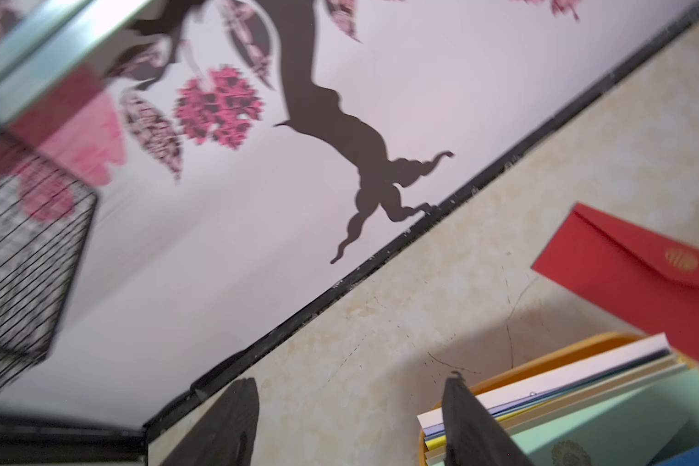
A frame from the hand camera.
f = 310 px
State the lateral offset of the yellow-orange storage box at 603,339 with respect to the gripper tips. Right 23.8 centimetres
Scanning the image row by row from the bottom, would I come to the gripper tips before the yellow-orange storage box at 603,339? Yes
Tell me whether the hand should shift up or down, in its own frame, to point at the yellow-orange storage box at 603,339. Down
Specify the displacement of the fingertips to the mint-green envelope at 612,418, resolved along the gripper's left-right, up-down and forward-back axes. Right 21.1 centimetres, then down 14.7 centimetres, then forward 8.7 centimetres
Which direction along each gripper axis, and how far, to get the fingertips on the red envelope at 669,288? Right 35.1 centimetres, then down 11.8 centimetres, then forward 20.1 centimetres
